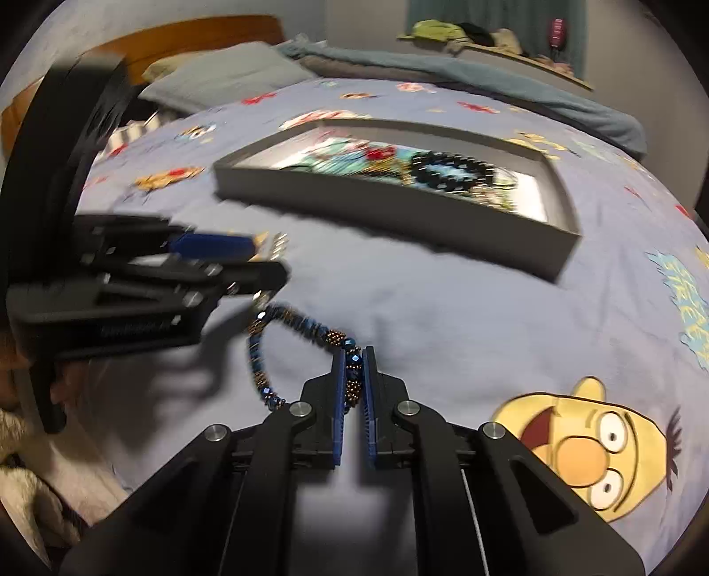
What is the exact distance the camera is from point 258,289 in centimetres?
13.4

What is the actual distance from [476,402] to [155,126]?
109.2 cm

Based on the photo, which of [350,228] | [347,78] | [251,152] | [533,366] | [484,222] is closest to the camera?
[533,366]

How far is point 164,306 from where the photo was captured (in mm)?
75

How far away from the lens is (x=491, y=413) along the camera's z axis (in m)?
0.10

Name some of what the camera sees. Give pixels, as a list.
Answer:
- blue beaded bracelet (286,319)

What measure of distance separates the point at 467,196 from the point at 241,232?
182 millimetres

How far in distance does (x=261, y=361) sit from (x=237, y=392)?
0.02 meters

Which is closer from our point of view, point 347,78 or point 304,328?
point 304,328

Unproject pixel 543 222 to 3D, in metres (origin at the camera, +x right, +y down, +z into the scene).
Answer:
(0.102, -0.036, 0.115)

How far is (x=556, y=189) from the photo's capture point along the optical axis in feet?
0.56

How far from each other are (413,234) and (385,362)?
85 millimetres

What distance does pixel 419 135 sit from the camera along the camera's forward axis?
0.926ft

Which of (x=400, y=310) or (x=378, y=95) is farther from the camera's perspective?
(x=378, y=95)

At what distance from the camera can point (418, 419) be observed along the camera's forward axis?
2.77 inches

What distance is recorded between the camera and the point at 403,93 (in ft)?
2.16

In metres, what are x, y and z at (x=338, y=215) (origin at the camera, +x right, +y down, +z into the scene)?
(-0.008, -0.052, 0.183)

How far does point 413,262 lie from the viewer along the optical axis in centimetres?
15.0
